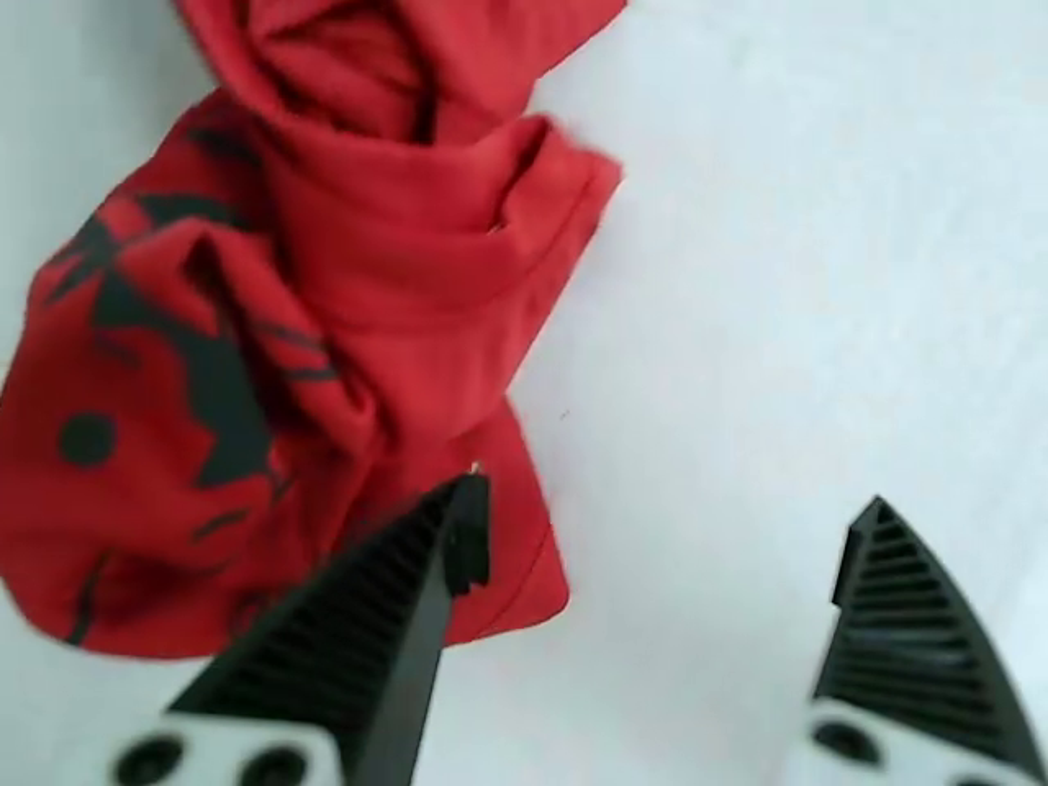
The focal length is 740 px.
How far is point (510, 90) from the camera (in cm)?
15.8
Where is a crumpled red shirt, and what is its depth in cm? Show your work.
Pixel: (328, 297)
Edge pixels: (23, 329), (539, 329)
Span in the image = 539 − 23 = 516 px
True span ≈ 9.7 cm
Depth = focal length × true span ÷ span in the image = 740 × 9.7 ÷ 516 = 13.9 cm
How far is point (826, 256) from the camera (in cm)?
17.5
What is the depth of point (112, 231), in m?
0.15
